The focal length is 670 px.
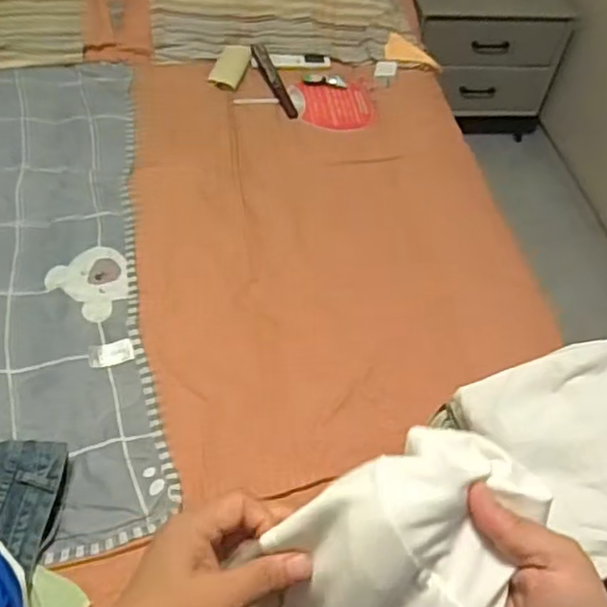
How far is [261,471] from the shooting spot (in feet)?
3.122

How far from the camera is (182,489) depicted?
909mm

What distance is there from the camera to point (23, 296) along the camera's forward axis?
1128mm

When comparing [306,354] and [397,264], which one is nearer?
[306,354]

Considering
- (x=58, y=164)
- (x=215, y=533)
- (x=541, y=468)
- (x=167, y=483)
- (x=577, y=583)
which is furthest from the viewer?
(x=58, y=164)

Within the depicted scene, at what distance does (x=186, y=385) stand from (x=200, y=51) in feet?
3.381

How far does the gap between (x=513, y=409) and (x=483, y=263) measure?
439mm

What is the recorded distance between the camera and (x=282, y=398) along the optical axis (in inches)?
40.61

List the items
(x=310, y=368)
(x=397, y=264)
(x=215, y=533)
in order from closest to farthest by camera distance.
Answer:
1. (x=215, y=533)
2. (x=310, y=368)
3. (x=397, y=264)

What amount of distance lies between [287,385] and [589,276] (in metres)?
1.451

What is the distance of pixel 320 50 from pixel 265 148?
44.2 centimetres

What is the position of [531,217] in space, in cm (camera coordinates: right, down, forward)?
(81.7, -30.8, 242.2)

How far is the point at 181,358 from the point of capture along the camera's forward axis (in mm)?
1066

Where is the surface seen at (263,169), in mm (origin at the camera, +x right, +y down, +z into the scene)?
(-86, -286, 1443)

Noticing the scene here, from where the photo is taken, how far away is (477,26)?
2.362 m

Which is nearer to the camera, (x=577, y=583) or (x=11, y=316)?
(x=577, y=583)

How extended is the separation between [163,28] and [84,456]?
3.935ft

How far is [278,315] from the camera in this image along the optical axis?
114.3 centimetres

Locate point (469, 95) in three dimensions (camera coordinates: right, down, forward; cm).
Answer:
(60.5, -75.7, 248.1)

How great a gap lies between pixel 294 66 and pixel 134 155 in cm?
52.9

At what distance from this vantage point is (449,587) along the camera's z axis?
344 millimetres

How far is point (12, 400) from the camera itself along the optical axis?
39.29 inches

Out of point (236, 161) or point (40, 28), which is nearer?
point (236, 161)
